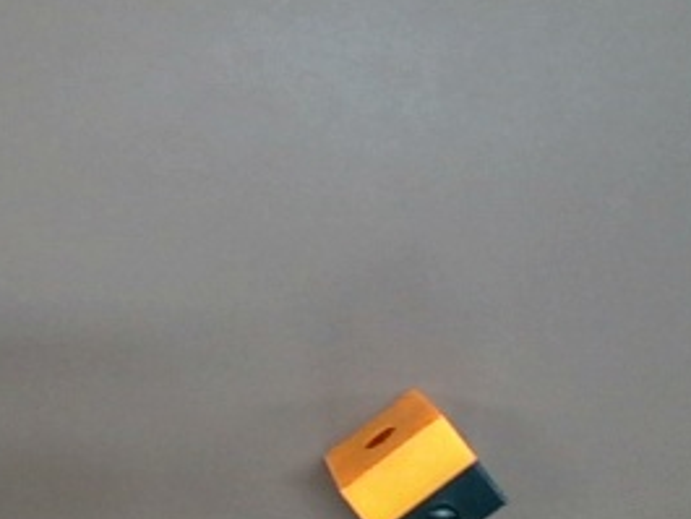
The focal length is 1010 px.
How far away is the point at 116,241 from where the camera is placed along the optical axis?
608 millimetres

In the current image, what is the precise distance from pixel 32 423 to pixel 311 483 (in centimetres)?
18.1

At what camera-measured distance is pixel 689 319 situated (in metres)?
0.666

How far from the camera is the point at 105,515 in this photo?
62.2 centimetres

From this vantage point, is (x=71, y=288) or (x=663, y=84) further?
(x=663, y=84)

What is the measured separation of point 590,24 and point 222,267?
263mm

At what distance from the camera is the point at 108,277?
0.609 m

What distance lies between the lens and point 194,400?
0.623 m

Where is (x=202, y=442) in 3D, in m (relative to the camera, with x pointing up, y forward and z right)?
(-0.115, 0.627, -0.091)

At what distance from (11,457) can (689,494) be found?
0.435 m

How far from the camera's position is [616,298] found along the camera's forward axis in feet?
2.157

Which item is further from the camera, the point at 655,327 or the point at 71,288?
the point at 655,327

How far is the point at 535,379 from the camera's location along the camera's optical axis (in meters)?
0.655

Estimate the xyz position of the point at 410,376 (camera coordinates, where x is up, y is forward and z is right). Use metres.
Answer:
(-0.074, 0.643, 0.039)

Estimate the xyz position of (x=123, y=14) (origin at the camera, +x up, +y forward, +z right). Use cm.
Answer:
(14.5, 59.7, -13.2)

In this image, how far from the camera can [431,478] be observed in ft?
1.876

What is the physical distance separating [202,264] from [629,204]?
0.264m

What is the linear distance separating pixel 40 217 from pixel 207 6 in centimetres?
16.1

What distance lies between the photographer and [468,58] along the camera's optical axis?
0.630 meters

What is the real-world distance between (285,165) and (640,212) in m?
0.220
